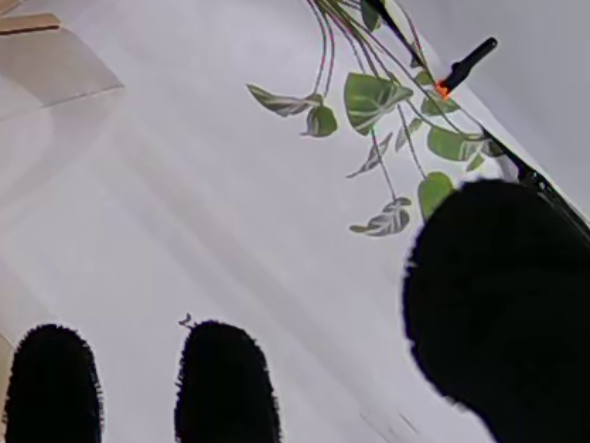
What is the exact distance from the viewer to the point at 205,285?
0.73 meters

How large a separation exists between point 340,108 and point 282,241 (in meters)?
0.25

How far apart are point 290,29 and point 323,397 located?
18.62 inches

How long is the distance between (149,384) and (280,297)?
0.19m

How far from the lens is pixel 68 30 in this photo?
78.9 centimetres

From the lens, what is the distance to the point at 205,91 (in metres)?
0.88

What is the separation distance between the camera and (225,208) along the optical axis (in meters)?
0.81

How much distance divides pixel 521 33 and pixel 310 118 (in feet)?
1.02

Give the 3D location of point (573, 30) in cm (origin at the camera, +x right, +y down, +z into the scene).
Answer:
(32.9, -24.0, 108.1)

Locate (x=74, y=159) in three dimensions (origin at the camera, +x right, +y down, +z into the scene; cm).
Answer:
(-20.7, -5.9, 70.7)

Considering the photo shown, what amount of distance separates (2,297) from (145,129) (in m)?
0.27

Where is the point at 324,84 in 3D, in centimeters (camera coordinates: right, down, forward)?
(3.0, -17.2, 100.3)

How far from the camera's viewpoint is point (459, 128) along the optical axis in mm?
1107

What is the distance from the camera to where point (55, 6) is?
0.80 m

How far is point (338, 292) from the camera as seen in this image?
2.780ft

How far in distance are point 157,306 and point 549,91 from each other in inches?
26.07

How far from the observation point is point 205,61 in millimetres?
911

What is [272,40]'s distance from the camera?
98.1cm
